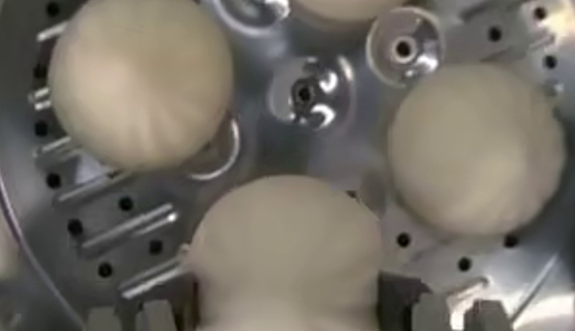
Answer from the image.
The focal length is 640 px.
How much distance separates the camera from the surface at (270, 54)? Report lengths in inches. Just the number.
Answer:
11.4
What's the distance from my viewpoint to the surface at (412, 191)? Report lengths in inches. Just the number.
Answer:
10.7
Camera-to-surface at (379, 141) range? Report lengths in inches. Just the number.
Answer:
11.6
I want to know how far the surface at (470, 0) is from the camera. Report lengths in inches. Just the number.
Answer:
11.7
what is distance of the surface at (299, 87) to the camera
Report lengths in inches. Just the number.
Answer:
11.4
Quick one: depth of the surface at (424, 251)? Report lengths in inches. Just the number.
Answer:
11.6
